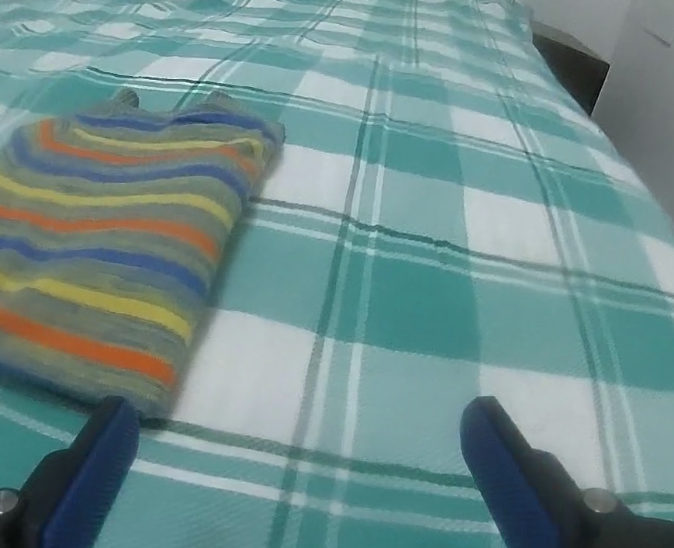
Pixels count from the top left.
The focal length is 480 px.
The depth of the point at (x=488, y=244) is 0.325 m.
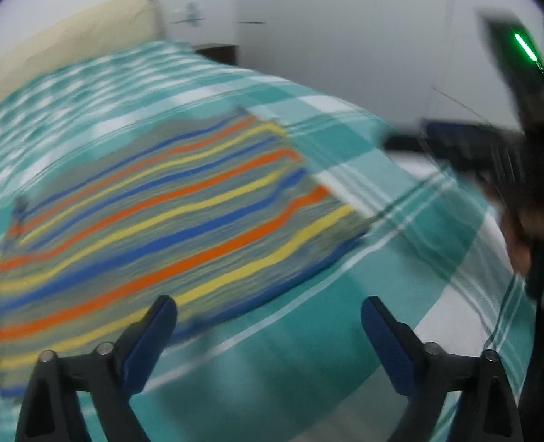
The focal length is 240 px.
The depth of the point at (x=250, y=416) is 0.100 m.
